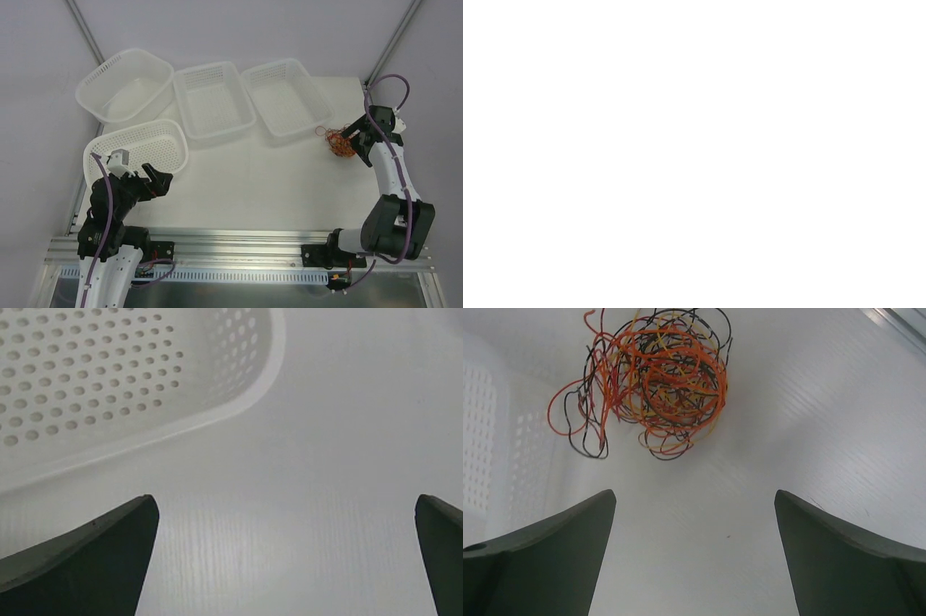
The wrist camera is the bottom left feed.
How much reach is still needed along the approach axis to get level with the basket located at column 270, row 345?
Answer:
approximately 15.3 centimetres
